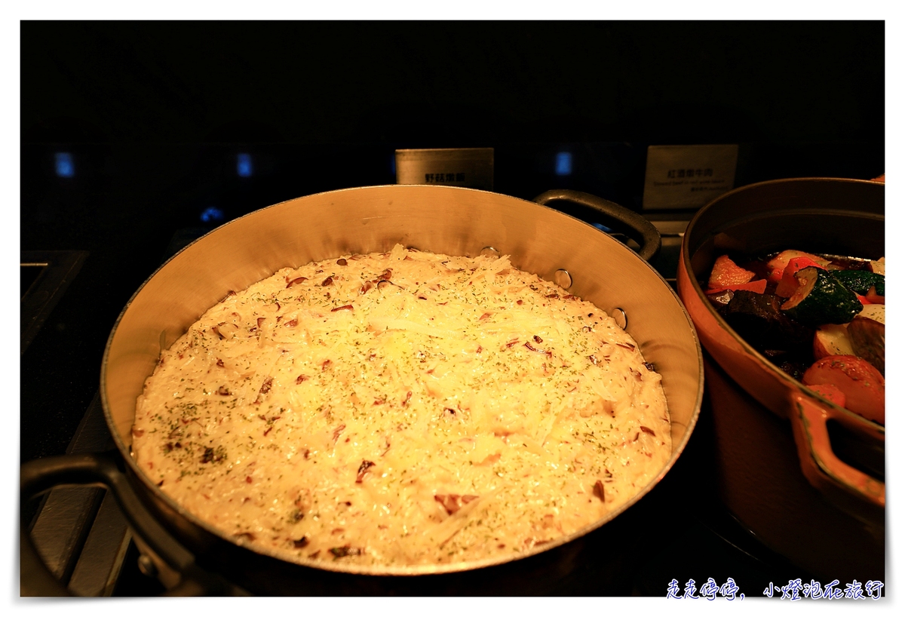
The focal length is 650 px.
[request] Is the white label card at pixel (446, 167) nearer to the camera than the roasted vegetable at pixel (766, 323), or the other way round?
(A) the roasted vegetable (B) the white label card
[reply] (A) the roasted vegetable
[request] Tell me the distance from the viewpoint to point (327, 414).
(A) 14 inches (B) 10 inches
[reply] (A) 14 inches
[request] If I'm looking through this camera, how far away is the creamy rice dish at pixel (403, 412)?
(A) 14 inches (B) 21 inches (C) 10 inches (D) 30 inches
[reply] (A) 14 inches
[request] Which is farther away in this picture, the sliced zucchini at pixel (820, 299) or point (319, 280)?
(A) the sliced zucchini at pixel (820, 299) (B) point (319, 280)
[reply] (B) point (319, 280)
